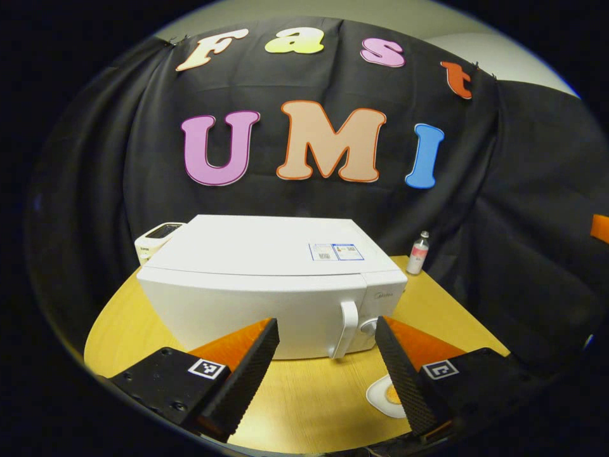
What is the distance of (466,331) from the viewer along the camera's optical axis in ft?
1.15

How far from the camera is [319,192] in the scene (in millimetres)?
697

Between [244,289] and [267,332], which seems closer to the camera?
[267,332]

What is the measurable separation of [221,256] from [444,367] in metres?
0.30

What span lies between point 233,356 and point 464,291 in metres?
1.10

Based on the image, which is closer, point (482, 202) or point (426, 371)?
point (426, 371)

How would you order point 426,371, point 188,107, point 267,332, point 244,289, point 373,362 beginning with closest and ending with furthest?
1. point 426,371
2. point 267,332
3. point 244,289
4. point 373,362
5. point 188,107

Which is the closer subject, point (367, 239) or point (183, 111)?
point (367, 239)

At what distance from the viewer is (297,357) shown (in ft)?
1.03

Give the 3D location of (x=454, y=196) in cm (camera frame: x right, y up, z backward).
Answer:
(65.2, 16.6, -70.1)

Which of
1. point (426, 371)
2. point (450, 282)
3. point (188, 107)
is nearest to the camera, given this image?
point (426, 371)

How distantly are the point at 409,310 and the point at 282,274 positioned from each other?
0.43 meters

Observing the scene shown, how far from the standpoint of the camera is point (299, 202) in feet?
2.33

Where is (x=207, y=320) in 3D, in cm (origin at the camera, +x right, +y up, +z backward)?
(-14.6, -14.8, -24.2)

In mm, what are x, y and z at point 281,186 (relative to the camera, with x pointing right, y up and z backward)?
(-83, 166, -690)

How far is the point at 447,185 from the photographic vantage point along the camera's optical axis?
2.187 feet

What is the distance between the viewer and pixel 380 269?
28.0 centimetres

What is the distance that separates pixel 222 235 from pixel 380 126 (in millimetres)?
641

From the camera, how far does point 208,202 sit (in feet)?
2.34

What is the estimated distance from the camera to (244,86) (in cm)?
54.6

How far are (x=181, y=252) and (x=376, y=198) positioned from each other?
25.57 inches

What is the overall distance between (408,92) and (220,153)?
2.498ft

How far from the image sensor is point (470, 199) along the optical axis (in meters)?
0.69
